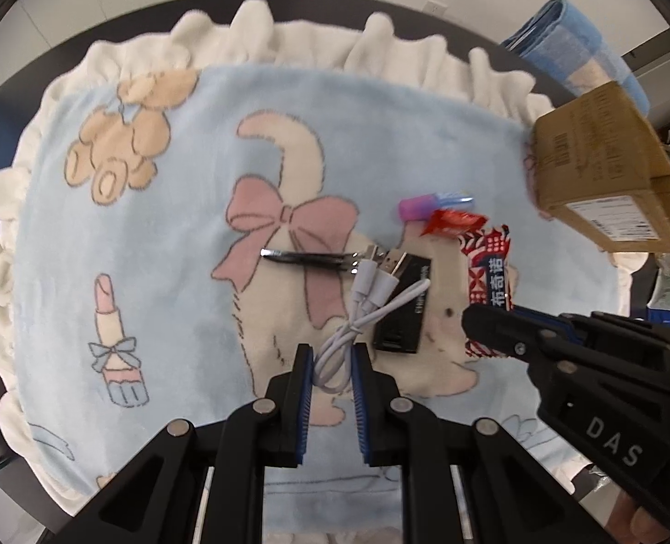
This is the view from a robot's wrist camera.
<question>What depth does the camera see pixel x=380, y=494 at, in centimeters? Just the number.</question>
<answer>16.7</answer>
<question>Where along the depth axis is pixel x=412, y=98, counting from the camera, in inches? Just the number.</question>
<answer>7.5</answer>
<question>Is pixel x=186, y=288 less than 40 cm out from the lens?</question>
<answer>Yes</answer>
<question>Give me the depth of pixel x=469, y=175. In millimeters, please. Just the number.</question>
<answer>198</answer>
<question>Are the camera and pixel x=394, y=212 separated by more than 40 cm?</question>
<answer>No</answer>
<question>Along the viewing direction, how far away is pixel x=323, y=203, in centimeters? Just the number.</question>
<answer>17.6</answer>
